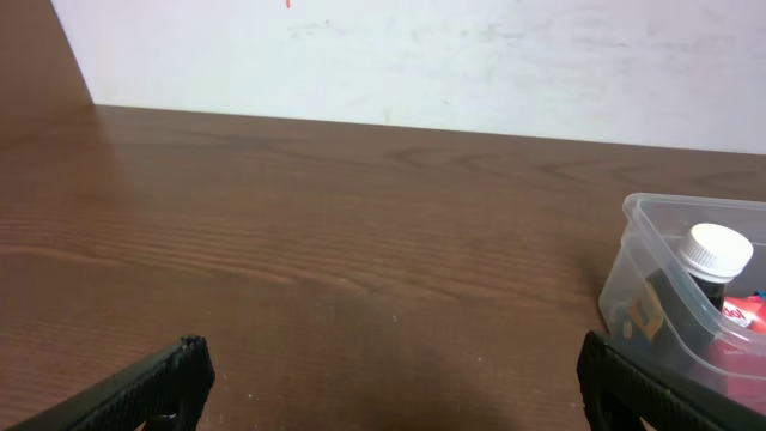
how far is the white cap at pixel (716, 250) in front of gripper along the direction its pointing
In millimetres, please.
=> 103 millimetres
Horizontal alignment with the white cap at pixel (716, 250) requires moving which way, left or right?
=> right
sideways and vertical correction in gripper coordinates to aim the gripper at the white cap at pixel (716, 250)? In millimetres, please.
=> right: 173 millimetres / down: 33 millimetres
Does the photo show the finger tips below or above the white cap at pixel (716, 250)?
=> below
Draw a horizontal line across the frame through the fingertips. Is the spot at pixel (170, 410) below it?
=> yes
